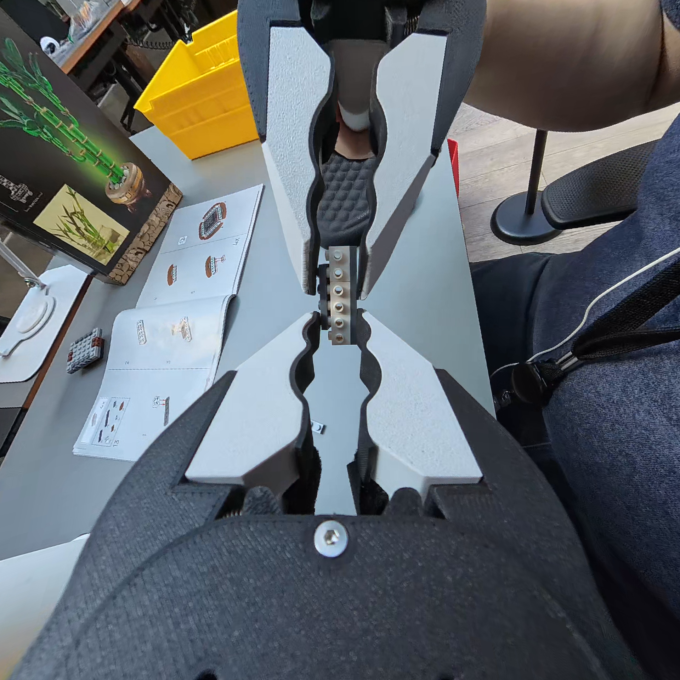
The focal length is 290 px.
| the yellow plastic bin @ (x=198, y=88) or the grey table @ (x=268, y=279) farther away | yellow plastic bin |
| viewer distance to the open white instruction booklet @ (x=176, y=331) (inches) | 13.6 |
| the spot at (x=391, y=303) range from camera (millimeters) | 272 |
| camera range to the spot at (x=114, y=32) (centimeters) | 200.4 |
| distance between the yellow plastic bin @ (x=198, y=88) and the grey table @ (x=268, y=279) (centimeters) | 33.9 |
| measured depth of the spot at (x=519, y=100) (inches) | 8.1 |
